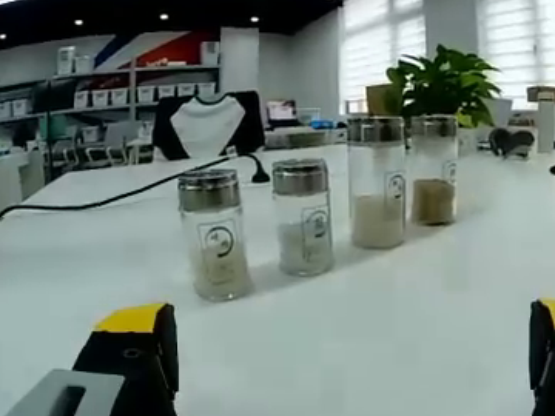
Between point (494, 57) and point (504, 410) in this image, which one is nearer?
point (504, 410)

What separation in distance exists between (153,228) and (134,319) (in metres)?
0.30

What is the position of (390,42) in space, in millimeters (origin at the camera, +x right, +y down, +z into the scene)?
(1196, -1834, 3087)

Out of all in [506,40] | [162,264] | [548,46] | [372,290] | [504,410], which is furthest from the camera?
[506,40]

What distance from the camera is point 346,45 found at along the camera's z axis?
3.88m

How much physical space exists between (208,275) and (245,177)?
1.592 feet

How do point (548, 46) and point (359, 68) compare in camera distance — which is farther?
point (359, 68)

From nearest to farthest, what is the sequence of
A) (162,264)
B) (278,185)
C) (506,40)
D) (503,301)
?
(503,301), (278,185), (162,264), (506,40)

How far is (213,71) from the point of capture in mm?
4823

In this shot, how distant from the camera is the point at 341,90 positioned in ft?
13.56

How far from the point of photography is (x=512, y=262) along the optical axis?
0.21 metres

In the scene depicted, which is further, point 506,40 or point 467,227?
point 506,40

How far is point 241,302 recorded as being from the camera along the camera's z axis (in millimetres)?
221

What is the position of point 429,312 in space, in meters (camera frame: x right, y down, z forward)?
(0.091, 0.069, 0.181)

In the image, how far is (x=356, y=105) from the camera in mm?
3860

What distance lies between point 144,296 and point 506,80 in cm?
269.1

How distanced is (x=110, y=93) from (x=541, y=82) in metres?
5.27

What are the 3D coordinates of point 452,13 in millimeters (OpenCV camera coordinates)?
(1497, -1745, 2199)

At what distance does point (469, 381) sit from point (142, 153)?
3695 millimetres

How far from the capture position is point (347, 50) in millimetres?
3846

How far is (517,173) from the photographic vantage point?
1.804ft

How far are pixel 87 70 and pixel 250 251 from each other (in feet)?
17.42

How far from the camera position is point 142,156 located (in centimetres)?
338.0
